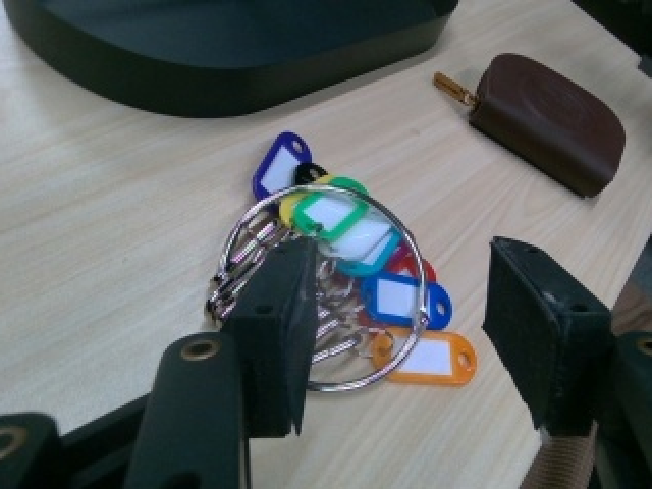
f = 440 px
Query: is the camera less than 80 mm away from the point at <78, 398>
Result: Nope
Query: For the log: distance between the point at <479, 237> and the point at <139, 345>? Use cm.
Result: It's about 16.9 cm.
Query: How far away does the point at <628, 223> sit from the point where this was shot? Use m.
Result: That's 0.285 m.
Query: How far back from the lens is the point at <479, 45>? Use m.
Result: It's about 0.354 m away.
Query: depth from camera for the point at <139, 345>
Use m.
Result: 0.154 m from the camera.
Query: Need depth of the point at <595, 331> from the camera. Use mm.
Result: Maybe 67 mm.
